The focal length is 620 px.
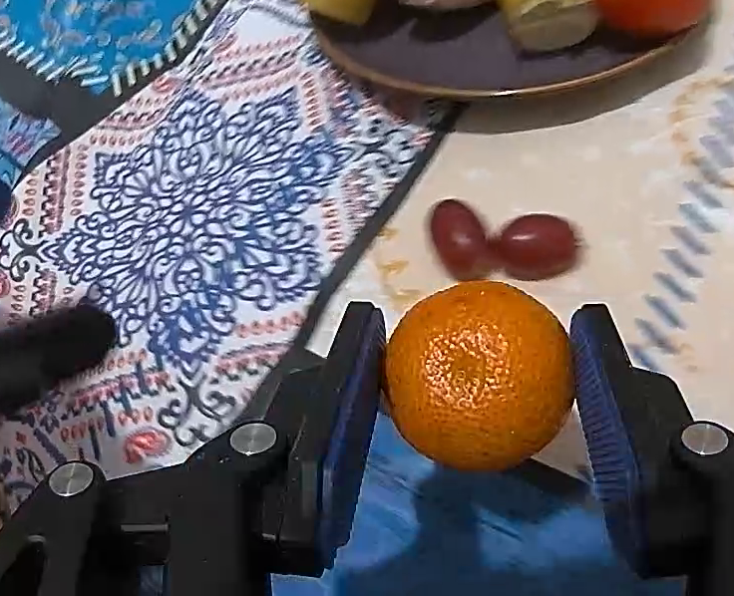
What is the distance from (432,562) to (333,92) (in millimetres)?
190

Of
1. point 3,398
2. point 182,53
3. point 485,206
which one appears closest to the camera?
point 3,398

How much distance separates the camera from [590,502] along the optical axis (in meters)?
0.162

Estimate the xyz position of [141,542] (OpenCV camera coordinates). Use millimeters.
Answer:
(-31, 34, 75)

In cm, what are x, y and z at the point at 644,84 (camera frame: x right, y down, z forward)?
(10.7, -8.1, 21.2)

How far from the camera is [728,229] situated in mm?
184

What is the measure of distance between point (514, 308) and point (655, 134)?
0.135 meters

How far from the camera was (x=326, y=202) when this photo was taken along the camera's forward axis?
0.228 metres

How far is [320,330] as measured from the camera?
206 mm

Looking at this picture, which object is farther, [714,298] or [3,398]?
[714,298]

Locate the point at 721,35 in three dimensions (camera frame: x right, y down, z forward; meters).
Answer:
(0.148, -0.107, 0.210)

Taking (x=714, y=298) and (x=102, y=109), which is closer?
(x=714, y=298)

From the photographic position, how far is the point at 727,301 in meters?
0.175

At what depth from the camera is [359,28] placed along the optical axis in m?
0.259

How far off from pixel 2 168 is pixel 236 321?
0.201 metres

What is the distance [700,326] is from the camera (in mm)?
175

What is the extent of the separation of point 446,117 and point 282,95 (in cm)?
8.0

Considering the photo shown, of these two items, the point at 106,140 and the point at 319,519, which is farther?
the point at 106,140

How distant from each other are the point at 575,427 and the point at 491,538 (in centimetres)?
4.1

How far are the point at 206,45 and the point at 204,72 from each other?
35 millimetres

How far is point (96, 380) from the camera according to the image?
0.708 ft

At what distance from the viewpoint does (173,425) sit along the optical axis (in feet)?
0.656

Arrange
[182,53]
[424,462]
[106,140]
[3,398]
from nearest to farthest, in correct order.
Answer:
[3,398]
[424,462]
[106,140]
[182,53]
